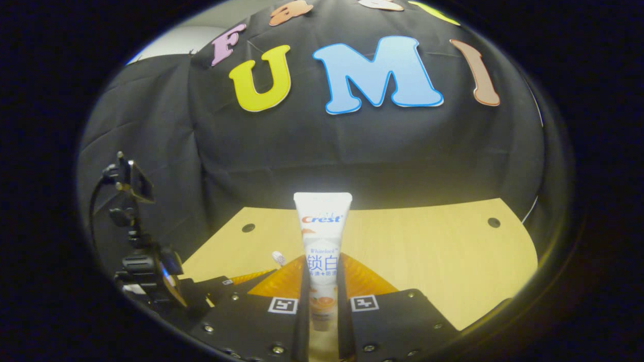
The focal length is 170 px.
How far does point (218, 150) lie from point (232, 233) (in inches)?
19.97

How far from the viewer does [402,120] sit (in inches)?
16.18

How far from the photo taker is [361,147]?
19.84 inches

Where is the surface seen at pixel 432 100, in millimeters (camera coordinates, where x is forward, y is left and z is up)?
(334, -309, 260)

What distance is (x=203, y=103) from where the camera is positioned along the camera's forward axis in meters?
0.638

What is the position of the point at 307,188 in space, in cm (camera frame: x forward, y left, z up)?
(65.8, 5.8, -3.3)

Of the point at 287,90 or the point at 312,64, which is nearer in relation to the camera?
the point at 312,64

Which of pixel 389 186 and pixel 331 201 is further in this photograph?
pixel 389 186

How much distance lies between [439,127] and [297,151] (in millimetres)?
493

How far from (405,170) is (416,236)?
0.765 feet

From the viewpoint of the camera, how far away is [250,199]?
2.676ft

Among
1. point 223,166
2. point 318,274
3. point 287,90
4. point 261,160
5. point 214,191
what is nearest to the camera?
point 318,274

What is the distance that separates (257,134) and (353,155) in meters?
0.402

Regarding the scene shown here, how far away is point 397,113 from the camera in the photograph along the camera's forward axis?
1.339 ft

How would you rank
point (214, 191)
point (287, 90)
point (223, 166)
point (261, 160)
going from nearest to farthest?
point (287, 90) → point (261, 160) → point (223, 166) → point (214, 191)

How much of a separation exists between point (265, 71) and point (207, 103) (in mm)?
415

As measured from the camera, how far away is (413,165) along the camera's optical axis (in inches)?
18.01

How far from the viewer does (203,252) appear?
0.418 metres

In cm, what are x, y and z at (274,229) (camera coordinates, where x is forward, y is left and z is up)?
(52.8, 16.4, -18.9)

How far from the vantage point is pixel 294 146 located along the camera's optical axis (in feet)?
1.955

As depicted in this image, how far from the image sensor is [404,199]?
0.520m

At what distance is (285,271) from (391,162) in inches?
18.71

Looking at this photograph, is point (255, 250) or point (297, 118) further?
point (297, 118)
